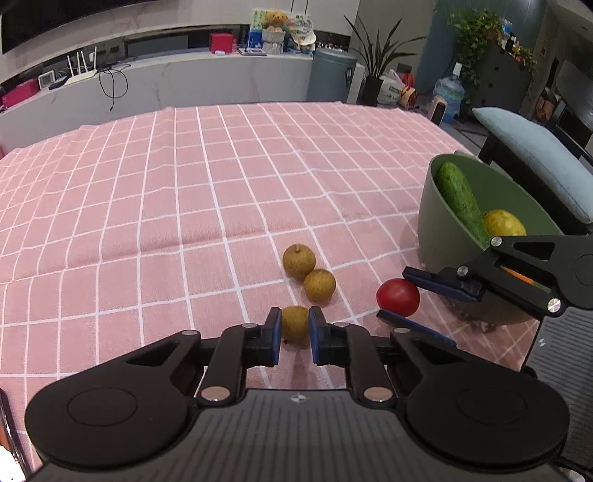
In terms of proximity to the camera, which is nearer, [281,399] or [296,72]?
[281,399]

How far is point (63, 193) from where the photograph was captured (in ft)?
0.79

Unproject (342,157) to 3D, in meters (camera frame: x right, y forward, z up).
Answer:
(0.061, 0.358, 0.120)

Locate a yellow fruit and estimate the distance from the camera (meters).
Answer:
(502, 223), 0.229 meters

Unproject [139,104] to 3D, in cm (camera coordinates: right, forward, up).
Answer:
(-87.8, 120.5, 79.1)

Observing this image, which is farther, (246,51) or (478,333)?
(246,51)

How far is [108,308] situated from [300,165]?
259 mm

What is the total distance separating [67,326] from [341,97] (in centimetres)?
164.4

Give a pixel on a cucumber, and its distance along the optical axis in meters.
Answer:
(460,200), 0.228 meters

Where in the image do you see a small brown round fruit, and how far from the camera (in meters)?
[295, 326], 0.162 meters

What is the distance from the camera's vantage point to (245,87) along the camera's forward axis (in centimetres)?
140.3

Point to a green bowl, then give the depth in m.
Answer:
(437,230), 0.194 m

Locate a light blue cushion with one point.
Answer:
(534, 159)

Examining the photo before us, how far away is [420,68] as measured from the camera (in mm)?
1920

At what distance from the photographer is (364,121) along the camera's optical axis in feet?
1.57

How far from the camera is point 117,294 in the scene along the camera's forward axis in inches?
7.02

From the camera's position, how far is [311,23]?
1371 mm

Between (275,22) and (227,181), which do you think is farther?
(275,22)

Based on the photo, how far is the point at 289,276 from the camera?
0.22m

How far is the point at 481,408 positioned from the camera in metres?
0.04

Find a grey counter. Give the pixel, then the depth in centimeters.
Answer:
(185, 82), 123.8 centimeters

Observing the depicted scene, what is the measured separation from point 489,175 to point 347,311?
241 mm

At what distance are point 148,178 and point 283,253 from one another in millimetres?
189
